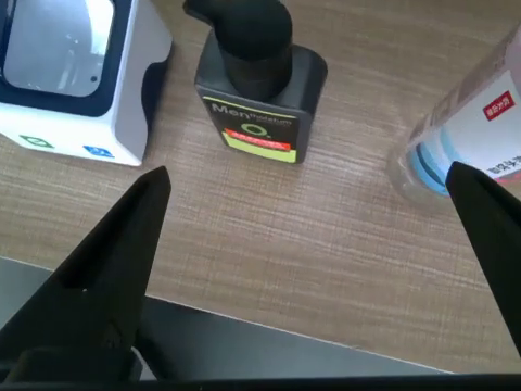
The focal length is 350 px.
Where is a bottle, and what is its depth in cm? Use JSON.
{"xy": [262, 74], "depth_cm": 15.3}
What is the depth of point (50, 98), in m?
0.215
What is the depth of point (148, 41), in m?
0.242
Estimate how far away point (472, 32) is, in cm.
29.1
